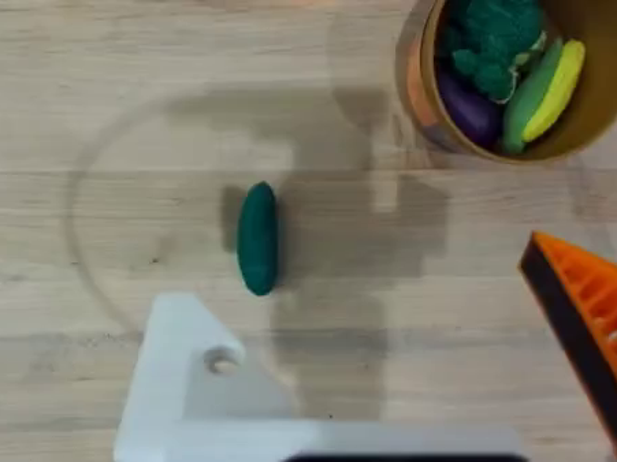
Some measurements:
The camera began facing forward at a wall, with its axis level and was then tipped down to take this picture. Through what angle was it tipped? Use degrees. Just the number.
85

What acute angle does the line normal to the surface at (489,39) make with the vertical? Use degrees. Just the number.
9

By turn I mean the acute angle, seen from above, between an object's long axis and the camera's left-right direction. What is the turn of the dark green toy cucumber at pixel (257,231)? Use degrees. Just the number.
90

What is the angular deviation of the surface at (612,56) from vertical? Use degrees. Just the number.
10

